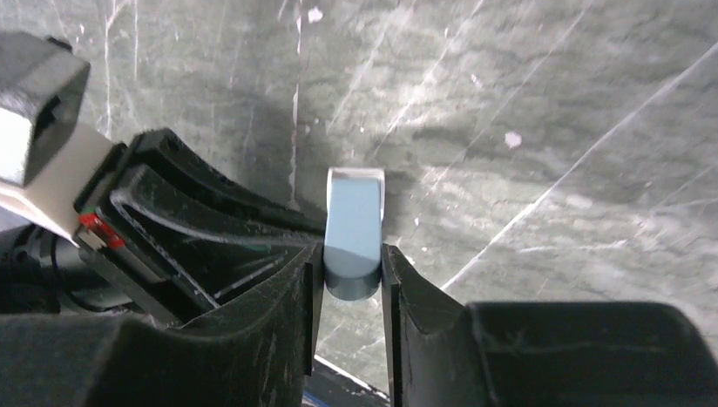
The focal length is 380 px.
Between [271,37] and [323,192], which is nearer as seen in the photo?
[271,37]

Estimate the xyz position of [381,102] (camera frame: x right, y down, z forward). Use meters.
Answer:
(0.011, -0.051, 0.189)

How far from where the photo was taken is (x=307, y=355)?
11.0 centimetres

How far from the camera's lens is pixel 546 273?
0.608ft

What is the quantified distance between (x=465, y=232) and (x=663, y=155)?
0.295 feet

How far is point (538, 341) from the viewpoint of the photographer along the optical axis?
3.1 cm

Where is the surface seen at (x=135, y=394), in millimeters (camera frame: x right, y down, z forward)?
(-22, 18, 37)

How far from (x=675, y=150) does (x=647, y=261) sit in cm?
5.0

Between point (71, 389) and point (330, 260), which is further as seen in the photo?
point (330, 260)

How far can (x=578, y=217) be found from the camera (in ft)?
0.547

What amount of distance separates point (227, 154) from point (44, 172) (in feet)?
0.386

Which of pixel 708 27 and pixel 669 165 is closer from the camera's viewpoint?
pixel 708 27

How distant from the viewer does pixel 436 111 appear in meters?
0.178

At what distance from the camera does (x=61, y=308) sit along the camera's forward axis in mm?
197

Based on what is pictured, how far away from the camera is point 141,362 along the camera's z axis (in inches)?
1.48

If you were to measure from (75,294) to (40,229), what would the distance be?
39 mm

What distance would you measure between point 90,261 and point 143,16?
0.545 ft

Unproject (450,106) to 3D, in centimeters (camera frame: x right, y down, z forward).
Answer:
(4.2, -4.5, 17.3)

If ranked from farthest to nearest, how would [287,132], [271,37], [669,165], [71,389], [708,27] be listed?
[287,132] > [271,37] > [669,165] > [708,27] > [71,389]

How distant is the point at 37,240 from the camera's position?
0.635 ft

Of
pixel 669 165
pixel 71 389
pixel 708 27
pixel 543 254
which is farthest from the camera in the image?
pixel 543 254

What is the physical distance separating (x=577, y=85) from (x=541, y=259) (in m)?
0.083

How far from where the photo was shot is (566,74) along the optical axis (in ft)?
0.477
